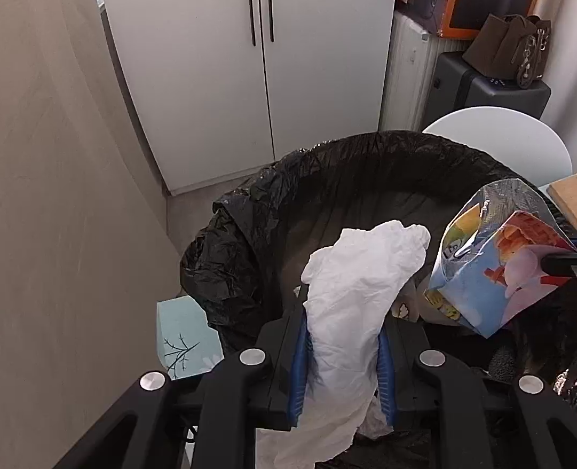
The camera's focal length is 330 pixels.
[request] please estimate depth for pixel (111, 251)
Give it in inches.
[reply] 26.9 in
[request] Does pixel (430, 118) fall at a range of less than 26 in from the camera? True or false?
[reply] false
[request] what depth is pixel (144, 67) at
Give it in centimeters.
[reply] 94.7 cm
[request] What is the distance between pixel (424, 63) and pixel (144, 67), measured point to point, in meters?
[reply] 0.987 m
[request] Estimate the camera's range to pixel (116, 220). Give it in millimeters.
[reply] 749 mm
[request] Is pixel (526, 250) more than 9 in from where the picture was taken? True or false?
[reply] false
